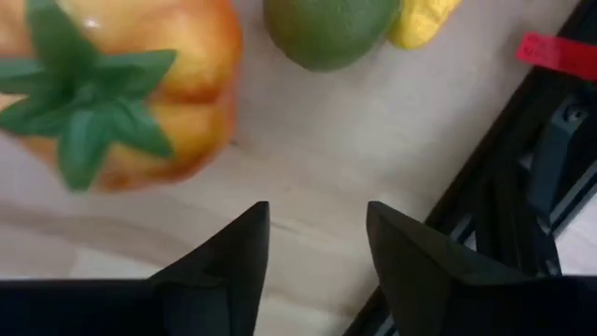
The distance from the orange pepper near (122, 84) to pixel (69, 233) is 12 centimetres.
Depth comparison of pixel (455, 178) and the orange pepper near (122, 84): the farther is pixel (455, 178).
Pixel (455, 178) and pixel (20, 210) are 23 centimetres apart.
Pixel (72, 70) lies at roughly 7 centimetres from the camera.
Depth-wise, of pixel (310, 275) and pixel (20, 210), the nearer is pixel (20, 210).
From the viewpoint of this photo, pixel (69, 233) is 15 centimetres away.
